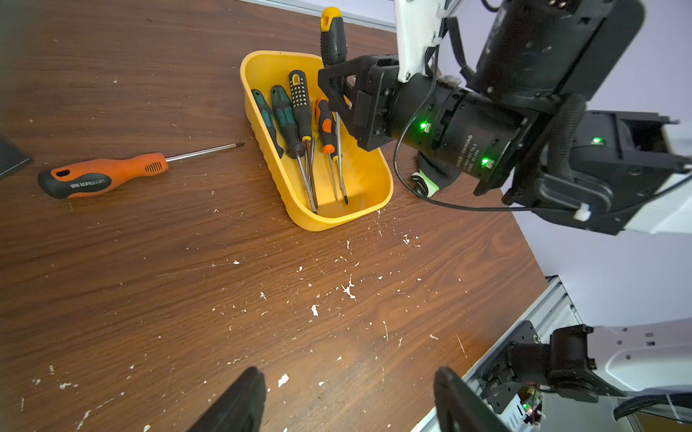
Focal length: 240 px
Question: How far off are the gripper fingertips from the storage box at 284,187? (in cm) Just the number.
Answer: 24.5

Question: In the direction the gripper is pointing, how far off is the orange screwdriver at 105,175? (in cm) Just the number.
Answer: 17.8

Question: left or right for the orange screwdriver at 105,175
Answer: left

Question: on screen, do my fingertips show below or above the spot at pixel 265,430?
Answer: above

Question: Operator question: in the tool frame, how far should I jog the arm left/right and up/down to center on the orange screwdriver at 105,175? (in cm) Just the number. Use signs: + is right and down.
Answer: (-24.0, -2.7)

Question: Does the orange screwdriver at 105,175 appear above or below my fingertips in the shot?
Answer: above

